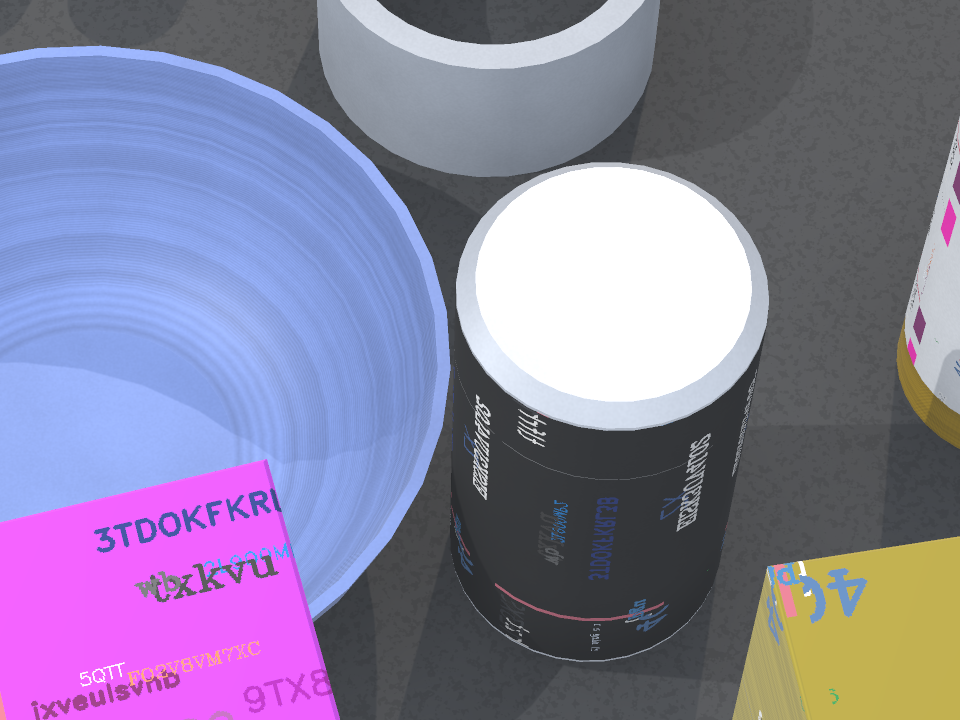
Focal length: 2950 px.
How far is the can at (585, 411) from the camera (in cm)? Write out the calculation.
Real size ≈ 6.4 cm
Edges: (453, 408), (748, 415)
Apparent size = √((748 - 453)² + (415 - 408)²) = 295 px
Depth = focal length × real size / apparent size = 2950 × 6.4 / 295 = 64.0 cm
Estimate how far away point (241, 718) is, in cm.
46.9
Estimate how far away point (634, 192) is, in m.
0.630
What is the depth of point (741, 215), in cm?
77.3
